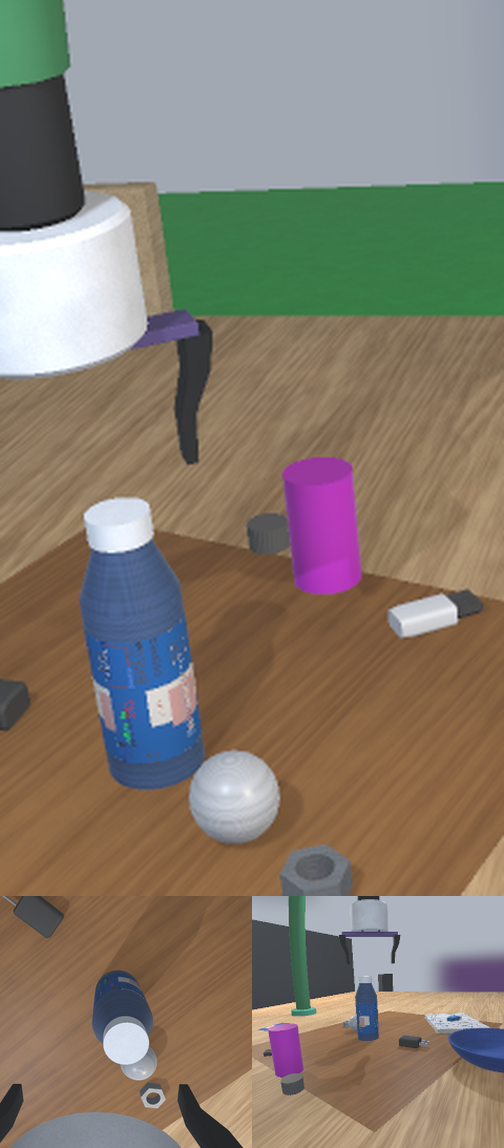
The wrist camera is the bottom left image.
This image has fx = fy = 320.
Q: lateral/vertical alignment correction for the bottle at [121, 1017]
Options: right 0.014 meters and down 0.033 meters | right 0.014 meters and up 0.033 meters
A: right 0.014 meters and up 0.033 meters
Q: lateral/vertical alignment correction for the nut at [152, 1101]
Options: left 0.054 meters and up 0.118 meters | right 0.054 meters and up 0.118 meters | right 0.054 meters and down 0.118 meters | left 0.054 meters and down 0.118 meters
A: right 0.054 meters and down 0.118 meters
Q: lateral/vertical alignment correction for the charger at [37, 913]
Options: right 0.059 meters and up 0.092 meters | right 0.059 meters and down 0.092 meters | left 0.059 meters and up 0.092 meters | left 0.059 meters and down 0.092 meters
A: left 0.059 meters and up 0.092 meters
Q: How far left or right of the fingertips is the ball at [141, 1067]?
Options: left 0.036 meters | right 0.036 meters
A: right 0.036 meters
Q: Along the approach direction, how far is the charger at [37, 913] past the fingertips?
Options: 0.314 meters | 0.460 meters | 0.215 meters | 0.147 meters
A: 0.147 meters
